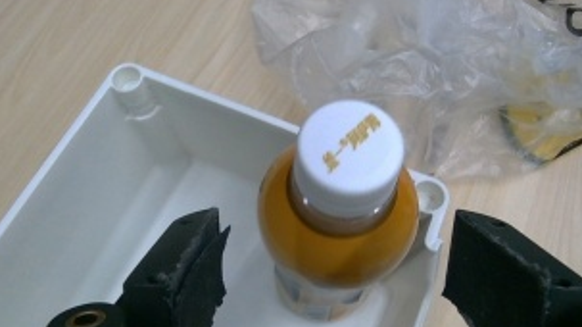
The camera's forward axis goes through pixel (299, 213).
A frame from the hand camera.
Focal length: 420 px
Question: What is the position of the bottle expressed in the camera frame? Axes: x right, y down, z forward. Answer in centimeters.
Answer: [1.0, -0.3, 11.5]

